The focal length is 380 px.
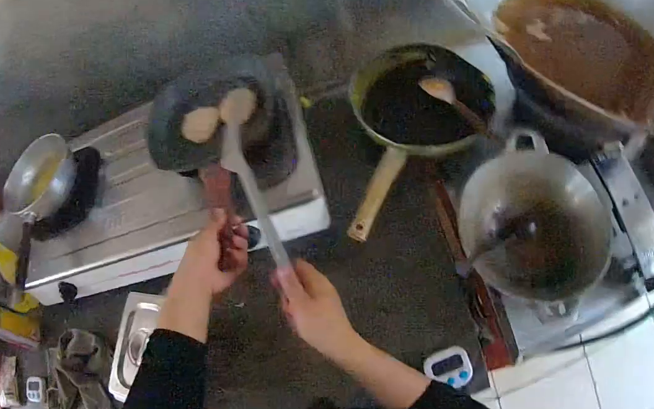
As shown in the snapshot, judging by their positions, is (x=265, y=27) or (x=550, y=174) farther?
(x=265, y=27)

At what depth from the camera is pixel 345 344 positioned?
1.276 ft

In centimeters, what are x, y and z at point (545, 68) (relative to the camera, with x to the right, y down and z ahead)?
(37.7, -22.7, 54.3)

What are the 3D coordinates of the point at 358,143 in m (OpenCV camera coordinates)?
(0.056, -0.107, 0.668)

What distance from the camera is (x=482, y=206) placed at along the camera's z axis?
0.568m

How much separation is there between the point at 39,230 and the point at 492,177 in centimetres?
90.1

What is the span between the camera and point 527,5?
0.579 meters

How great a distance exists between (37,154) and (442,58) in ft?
2.979

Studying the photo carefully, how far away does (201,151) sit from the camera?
1.989 feet

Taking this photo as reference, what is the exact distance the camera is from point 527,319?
0.546m

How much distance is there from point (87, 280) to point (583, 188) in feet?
3.100

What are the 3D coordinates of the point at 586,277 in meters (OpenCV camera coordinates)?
(0.436, 0.125, 0.522)

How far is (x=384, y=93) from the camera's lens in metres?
0.726

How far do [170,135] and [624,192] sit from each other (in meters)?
0.815

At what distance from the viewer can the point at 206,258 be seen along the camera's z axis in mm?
440

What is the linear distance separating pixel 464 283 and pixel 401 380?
0.768 feet

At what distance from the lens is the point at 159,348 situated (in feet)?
1.189

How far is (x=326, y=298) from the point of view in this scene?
407 mm

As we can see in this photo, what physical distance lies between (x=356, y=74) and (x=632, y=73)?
0.614m
